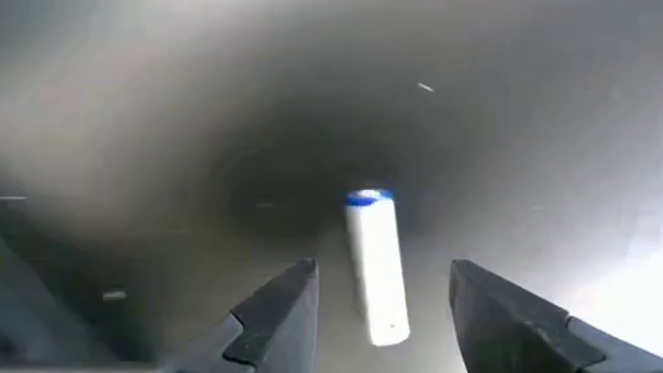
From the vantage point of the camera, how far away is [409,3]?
107 mm

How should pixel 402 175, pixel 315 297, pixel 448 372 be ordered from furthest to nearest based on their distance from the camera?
1. pixel 448 372
2. pixel 402 175
3. pixel 315 297

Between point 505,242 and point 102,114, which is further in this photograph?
point 505,242

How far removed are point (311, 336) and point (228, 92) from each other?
0.062 meters

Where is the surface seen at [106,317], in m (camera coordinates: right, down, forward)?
(-0.065, 0.038, 0.125)

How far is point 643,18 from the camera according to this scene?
11.3 cm

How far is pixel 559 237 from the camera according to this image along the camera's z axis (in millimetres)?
130

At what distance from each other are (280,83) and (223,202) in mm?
35

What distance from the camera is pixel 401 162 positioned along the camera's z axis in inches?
4.67

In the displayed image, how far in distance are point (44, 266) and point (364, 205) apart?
0.089 m

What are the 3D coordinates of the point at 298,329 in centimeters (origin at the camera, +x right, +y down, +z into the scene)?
(-0.6, 2.6, 7.9)

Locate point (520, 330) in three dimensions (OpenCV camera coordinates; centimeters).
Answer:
(3.0, 2.3, 6.7)

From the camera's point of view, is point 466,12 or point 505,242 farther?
point 505,242

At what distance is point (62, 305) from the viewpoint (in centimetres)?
12.3

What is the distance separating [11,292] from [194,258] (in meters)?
0.050

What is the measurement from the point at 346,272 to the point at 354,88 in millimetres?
53

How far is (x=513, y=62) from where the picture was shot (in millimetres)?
114

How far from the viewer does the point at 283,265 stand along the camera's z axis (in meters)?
0.124

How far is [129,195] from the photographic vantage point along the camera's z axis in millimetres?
115

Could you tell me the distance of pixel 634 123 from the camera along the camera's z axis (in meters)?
0.122

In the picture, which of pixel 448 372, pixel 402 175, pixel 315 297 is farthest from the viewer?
pixel 448 372

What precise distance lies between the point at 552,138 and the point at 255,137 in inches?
3.25
